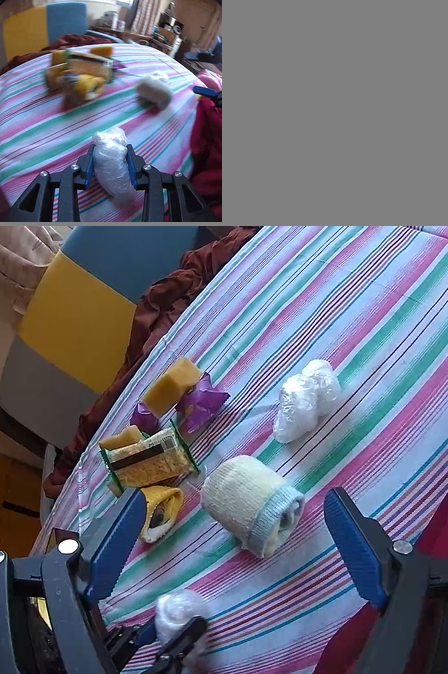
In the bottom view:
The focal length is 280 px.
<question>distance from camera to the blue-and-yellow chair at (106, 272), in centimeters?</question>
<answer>80.1 centimeters</answer>
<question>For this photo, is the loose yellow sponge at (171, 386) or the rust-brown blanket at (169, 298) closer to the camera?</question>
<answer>the loose yellow sponge</answer>
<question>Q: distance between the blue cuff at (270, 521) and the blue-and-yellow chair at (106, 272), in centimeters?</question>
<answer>97.5 centimeters</answer>
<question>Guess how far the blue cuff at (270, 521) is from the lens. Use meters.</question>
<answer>0.161 meters</answer>
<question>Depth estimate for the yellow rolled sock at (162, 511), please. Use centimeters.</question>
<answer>26.6 centimeters</answer>
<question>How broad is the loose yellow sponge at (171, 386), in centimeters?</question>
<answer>3.4 centimeters</answer>
